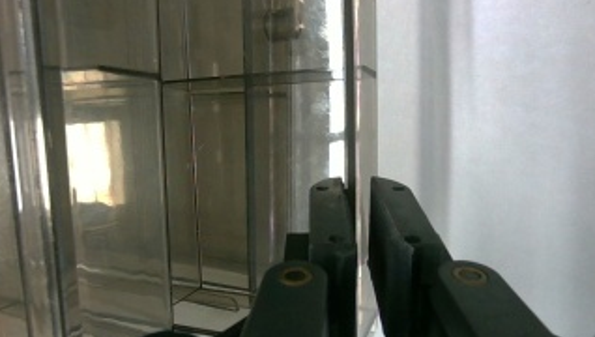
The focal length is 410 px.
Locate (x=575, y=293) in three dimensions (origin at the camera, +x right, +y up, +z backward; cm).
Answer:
(9.7, -4.4, -13.4)

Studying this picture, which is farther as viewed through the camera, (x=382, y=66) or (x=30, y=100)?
(x=382, y=66)

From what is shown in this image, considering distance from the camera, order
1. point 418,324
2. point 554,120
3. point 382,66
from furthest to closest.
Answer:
1. point 382,66
2. point 554,120
3. point 418,324

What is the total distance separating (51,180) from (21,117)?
13 mm

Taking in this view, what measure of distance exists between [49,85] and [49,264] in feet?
0.11

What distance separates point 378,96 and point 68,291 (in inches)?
4.71

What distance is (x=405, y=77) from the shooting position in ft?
0.50

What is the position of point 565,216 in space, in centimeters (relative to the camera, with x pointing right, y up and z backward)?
(9.3, -1.6, -13.3)

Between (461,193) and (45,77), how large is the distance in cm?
13.0

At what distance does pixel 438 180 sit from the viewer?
0.15 m

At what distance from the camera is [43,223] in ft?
0.26

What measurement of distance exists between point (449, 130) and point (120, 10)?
0.11m

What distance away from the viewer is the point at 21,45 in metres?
0.08

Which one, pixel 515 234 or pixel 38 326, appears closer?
pixel 38 326

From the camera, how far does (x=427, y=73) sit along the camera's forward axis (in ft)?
0.49

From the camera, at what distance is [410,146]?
154mm

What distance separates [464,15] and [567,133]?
0.177 feet

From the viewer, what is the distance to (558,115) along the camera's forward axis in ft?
0.43

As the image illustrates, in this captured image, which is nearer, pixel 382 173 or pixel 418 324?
pixel 418 324

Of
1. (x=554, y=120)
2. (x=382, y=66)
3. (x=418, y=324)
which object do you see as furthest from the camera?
(x=382, y=66)

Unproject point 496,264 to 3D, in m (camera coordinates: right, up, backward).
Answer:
(0.074, -0.036, -0.144)

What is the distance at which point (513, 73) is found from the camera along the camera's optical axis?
0.14 meters

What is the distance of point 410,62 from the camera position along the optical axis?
151 mm
